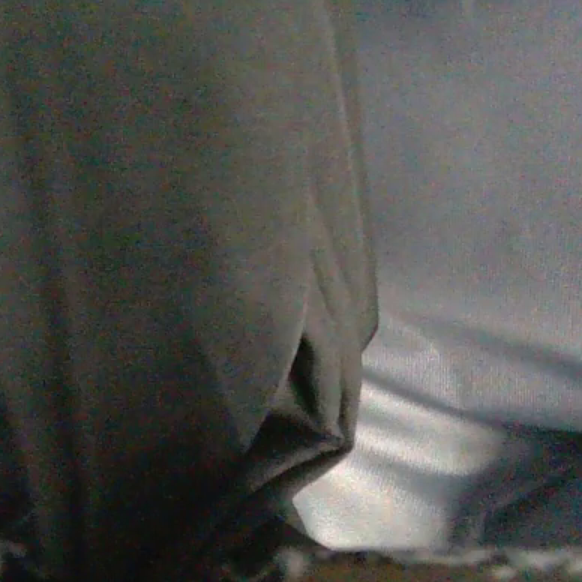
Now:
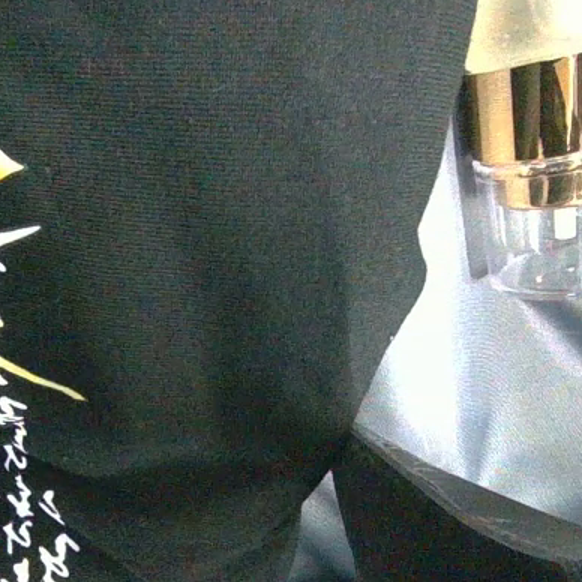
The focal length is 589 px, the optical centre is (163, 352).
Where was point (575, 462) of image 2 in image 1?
[385, 475]
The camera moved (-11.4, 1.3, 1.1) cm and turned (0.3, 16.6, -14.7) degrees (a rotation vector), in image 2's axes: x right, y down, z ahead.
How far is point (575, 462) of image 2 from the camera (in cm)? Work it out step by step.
Match in image 1: (385, 475)
Lens distortion: too large to triangulate
Estimated depth ≈ 16.5 cm
